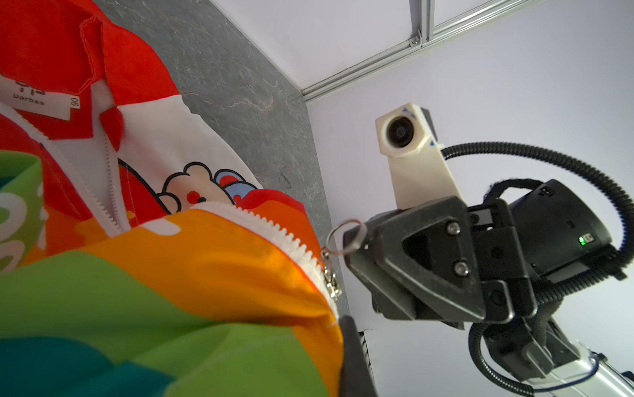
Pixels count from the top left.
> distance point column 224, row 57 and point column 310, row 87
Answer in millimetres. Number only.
398
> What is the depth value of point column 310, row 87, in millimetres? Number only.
791
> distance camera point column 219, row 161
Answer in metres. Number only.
0.295
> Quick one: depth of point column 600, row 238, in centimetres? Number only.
15.3
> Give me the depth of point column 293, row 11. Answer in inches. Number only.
20.9
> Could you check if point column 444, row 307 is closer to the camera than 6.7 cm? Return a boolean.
False
